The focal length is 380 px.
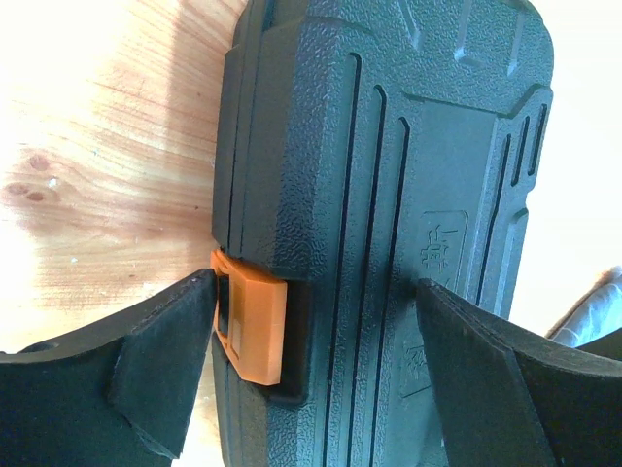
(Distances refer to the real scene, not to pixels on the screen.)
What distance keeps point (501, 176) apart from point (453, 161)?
0.034 metres

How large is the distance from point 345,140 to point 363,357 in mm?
77

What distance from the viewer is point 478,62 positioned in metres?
0.137

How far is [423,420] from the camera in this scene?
0.169m

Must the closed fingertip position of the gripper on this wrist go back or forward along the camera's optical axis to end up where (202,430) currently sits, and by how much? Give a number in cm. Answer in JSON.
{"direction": "forward", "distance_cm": 3.4}

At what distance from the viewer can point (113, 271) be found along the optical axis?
0.476 feet

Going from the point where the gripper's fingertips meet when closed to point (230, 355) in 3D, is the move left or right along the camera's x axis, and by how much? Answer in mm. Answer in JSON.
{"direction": "left", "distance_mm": 30}

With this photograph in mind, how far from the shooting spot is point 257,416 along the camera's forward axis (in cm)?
13.0

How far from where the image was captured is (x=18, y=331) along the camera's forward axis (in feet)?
0.434

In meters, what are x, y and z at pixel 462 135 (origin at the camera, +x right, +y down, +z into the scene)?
(0.054, -0.038, 0.141)

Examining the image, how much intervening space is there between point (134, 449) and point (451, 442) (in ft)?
0.273

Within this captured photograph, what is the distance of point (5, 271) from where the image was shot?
12.6cm

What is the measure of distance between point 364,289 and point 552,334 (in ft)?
1.192

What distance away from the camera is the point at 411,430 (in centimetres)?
16.6

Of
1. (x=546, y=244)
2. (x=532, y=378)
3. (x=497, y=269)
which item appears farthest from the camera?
(x=546, y=244)

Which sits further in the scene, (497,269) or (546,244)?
(546,244)

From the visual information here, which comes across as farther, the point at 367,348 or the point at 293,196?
the point at 367,348

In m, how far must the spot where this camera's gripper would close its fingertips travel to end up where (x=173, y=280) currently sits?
0.061

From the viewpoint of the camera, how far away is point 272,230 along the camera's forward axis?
11.4 centimetres

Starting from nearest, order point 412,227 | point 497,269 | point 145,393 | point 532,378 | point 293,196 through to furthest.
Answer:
point 532,378, point 145,393, point 293,196, point 412,227, point 497,269

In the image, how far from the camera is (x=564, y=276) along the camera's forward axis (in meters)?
0.381

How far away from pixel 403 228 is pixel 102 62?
4.67 inches

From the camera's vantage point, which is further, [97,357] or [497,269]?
[497,269]

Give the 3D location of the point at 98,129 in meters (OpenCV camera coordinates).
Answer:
(-0.077, -0.038, 0.132)

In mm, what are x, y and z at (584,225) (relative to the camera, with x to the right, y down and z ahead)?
(271, -12, 380)

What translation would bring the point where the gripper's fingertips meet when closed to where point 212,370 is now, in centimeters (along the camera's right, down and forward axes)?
(-4.9, 4.5, 3.0)

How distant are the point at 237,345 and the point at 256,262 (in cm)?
3.0
